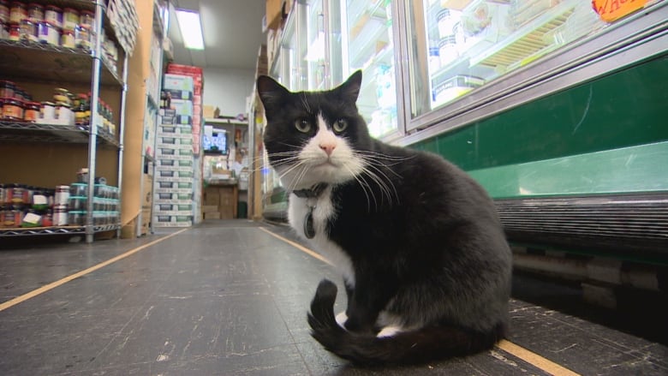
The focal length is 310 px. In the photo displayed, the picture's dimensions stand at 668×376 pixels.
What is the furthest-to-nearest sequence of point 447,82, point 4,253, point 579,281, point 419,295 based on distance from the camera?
point 4,253, point 447,82, point 579,281, point 419,295

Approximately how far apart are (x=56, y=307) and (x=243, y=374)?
76cm

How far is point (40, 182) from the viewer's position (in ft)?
9.43

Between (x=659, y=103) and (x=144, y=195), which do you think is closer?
(x=659, y=103)

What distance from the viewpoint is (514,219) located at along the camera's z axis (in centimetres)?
104

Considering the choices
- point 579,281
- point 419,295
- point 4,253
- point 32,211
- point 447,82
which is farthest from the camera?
point 32,211

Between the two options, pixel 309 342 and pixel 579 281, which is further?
pixel 579 281

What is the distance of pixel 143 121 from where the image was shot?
3.23 meters

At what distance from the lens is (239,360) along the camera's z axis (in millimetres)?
595

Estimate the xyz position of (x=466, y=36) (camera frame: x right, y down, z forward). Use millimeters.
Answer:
(740, -848, 1724)

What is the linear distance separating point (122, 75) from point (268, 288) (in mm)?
3033

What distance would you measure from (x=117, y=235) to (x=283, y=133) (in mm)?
3042

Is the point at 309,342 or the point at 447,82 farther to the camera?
the point at 447,82

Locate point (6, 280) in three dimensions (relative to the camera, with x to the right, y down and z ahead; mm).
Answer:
(-1362, 385, 1281)

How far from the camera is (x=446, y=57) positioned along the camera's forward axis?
5.72 ft

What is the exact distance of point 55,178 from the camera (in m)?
2.89

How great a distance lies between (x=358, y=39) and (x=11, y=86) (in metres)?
2.80

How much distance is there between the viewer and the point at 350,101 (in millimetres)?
901

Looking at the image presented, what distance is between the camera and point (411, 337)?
571mm

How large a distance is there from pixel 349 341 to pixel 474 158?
1052mm

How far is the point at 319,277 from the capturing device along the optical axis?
134 cm

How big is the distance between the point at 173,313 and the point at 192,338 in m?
0.22

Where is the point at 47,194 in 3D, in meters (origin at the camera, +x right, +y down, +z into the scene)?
(-2.35, 0.06, 2.53)
